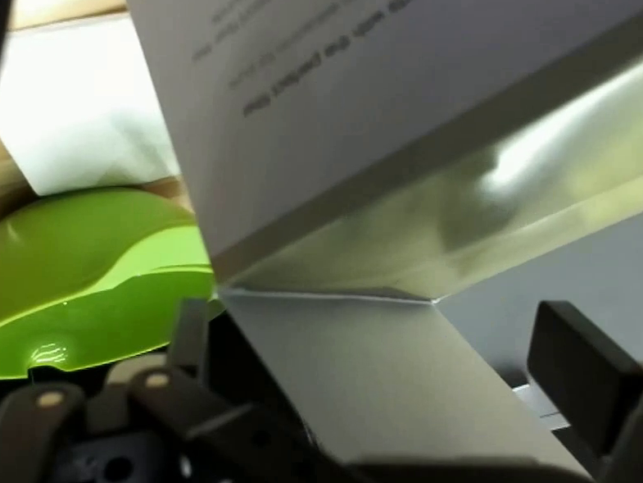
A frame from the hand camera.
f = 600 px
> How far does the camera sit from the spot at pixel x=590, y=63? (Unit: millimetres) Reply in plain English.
Measured from the camera, the spot at pixel x=590, y=63 is 99 millimetres away.
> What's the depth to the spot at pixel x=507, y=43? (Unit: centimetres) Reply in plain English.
Looking through the camera, the spot at pixel x=507, y=43 is about 10.5 centimetres away.
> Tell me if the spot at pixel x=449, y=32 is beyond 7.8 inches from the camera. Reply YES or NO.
NO
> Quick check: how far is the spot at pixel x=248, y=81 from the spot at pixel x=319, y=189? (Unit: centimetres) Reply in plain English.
Straight-line distance, the spot at pixel x=248, y=81 to the spot at pixel x=319, y=189: 3.0 centimetres.
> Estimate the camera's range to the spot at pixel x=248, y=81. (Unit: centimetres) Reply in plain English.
From the viewpoint of this photo, the spot at pixel x=248, y=81 is 12.8 centimetres away.
